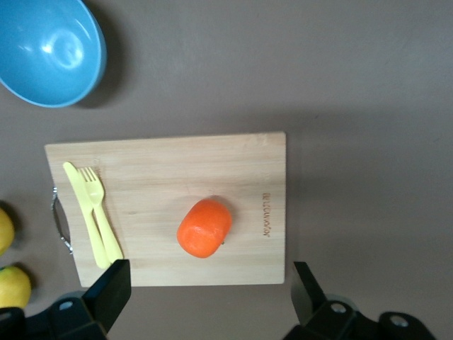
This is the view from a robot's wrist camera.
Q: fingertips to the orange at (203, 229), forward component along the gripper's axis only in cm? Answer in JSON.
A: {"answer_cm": 16.7}
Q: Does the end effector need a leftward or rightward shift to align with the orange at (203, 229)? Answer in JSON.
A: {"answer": "left"}
